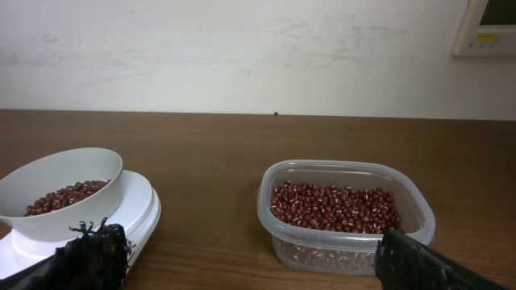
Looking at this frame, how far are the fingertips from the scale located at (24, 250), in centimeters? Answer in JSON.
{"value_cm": 29.0}

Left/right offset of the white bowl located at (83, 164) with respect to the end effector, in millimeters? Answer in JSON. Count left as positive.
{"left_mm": 218}

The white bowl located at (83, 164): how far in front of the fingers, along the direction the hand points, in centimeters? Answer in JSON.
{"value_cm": 21.3}

